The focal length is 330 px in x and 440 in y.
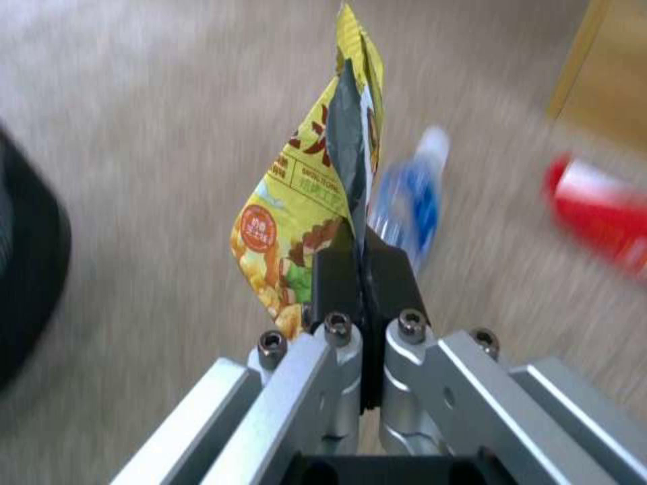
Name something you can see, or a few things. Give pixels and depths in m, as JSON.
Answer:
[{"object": "yellow wrapper", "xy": [296, 202], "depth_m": 0.144}]

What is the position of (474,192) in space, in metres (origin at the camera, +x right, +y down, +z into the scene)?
(0.162, -0.040, 0.346)

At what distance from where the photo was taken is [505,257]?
0.995 ft

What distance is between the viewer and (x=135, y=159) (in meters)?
0.394

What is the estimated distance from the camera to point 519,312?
0.275m

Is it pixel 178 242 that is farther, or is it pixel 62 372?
pixel 178 242

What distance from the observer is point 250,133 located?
16.20 inches

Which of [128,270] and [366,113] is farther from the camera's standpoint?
[128,270]

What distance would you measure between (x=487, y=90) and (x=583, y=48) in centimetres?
11.7

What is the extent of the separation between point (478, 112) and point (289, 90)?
256 millimetres

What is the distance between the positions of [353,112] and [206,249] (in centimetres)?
24.6

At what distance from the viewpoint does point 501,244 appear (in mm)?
311

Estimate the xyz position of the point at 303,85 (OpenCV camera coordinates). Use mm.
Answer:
(-30, -167, 461)

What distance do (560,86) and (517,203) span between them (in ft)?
0.408

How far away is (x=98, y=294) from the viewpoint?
300 millimetres

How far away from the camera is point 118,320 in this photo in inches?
11.26

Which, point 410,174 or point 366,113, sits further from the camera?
point 410,174

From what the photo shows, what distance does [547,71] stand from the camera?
458mm
